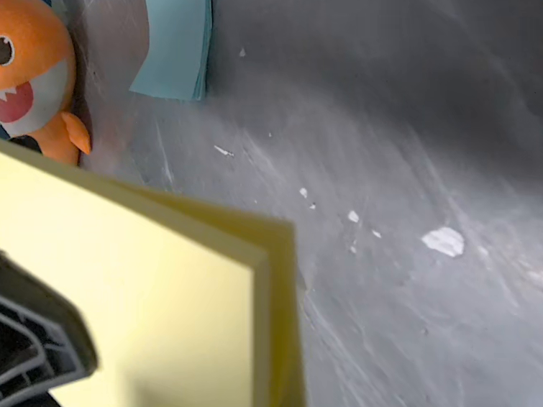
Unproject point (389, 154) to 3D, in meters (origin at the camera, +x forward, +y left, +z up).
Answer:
(0.179, -0.037, 0.016)

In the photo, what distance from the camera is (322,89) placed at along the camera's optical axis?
0.646 ft

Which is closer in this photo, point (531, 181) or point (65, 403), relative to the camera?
point (65, 403)

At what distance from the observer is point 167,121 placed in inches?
11.95

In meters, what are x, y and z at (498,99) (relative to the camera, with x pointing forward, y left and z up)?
(0.149, -0.058, 0.026)

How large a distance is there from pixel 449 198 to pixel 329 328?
0.078 m

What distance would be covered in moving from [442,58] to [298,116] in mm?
64

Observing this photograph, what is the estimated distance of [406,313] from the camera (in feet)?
0.613

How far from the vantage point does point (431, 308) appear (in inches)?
7.01

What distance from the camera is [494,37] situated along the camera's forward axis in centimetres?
14.7

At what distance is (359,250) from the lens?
19.7 centimetres

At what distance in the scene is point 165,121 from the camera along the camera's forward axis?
306 millimetres

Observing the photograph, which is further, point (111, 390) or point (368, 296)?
point (368, 296)

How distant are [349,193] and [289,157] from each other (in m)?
0.034

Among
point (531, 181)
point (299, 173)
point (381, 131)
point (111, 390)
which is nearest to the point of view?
point (111, 390)

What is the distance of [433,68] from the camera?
6.37 inches

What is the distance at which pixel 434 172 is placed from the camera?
168mm

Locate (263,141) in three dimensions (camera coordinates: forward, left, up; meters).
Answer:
(0.231, 0.005, 0.027)

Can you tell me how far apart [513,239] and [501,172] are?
0.017 metres

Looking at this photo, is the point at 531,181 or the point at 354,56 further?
the point at 354,56

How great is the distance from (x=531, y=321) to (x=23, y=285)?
0.135 metres

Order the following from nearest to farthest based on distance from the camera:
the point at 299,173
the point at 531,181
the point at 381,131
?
the point at 531,181, the point at 381,131, the point at 299,173

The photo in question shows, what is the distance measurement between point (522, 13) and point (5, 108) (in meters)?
0.398
